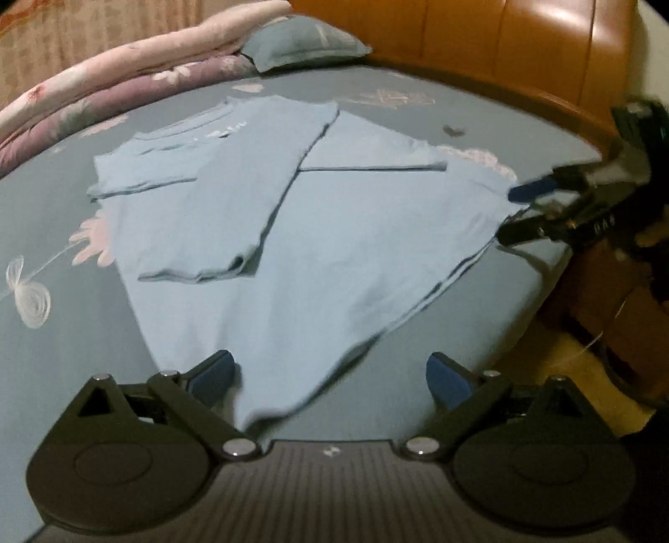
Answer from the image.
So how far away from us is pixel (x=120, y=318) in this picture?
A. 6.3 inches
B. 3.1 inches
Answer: A
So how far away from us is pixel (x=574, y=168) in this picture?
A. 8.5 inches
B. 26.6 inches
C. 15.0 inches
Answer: A
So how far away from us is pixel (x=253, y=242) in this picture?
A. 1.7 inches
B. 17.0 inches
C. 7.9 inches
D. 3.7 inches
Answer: C
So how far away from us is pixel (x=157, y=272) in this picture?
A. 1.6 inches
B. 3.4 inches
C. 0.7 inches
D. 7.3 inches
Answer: D
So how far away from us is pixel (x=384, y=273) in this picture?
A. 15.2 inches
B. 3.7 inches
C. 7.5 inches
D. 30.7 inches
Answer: C
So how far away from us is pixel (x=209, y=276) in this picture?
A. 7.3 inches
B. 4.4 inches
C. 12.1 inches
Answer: A
